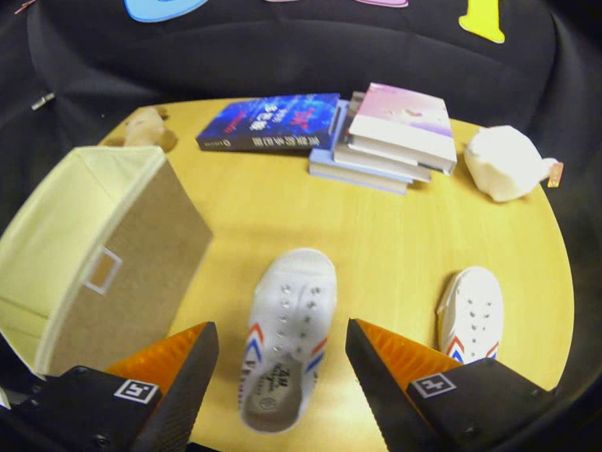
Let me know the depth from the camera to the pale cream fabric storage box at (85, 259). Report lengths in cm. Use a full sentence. Relative to the camera, the pale cream fabric storage box at (85, 259) sits at a depth of 15.1 cm.
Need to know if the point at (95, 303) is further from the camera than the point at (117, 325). no
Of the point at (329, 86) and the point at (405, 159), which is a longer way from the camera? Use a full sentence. Of the pair the point at (329, 86) and the point at (405, 159), the one farther out is the point at (329, 86).
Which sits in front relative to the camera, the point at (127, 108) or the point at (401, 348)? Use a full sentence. Of the point at (127, 108) and the point at (401, 348), the lower depth value goes to the point at (401, 348).
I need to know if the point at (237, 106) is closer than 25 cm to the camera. no
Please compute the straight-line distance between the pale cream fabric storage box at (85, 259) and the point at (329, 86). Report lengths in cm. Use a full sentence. Measured point to point, the pale cream fabric storage box at (85, 259) and the point at (329, 86) are 70.7 cm apart.
